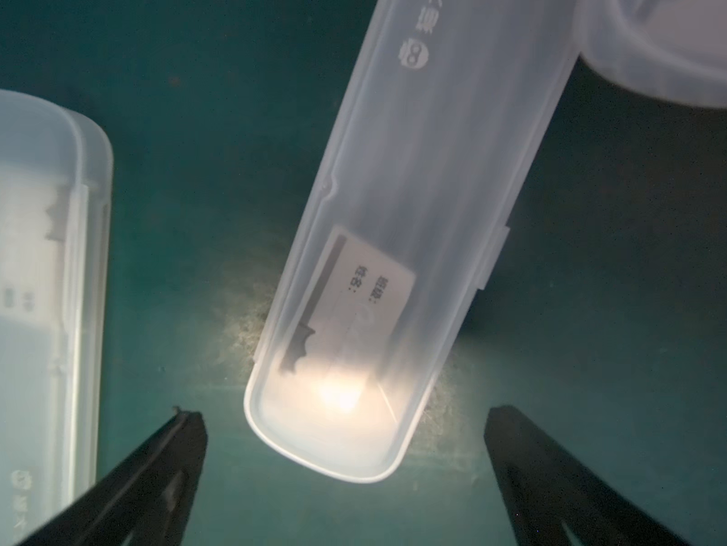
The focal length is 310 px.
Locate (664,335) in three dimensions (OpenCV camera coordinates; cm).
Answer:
(13.1, 2.5, 14.6)

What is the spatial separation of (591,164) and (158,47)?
19.2 cm

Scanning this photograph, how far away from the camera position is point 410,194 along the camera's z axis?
5.22 inches

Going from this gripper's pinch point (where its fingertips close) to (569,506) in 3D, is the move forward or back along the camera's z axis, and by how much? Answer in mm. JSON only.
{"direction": "back", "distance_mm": 26}

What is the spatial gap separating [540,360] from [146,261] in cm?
18.7

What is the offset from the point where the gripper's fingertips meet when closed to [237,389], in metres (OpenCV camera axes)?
(-0.054, 0.005, 0.048)

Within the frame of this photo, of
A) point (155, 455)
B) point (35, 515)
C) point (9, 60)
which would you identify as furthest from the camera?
point (35, 515)

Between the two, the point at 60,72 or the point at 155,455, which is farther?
the point at 60,72

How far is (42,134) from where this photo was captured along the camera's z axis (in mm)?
116

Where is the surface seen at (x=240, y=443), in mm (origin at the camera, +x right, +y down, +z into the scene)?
(-61, 78, 148)

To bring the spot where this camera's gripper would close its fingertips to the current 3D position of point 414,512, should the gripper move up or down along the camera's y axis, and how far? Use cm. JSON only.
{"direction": "down", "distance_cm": 6.0}

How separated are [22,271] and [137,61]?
103 millimetres

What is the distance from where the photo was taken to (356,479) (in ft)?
0.481

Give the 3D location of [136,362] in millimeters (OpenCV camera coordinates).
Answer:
(-113, 41, 143)

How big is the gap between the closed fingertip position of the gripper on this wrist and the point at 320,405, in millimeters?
51

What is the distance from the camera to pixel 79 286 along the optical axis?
12.7 centimetres

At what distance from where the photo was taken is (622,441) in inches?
5.99

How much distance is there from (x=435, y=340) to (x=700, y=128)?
13.4 cm

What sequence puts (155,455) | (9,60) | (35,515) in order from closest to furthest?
(155,455), (9,60), (35,515)

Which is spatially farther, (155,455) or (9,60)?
(9,60)

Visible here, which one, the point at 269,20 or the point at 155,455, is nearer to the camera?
the point at 155,455

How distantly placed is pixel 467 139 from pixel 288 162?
3.01 inches

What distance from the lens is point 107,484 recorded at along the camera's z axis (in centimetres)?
6.6

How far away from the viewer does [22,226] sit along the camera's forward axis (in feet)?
0.401

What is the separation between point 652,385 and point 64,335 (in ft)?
0.876

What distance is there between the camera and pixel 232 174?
5.18 inches

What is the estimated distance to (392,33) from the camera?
0.411ft
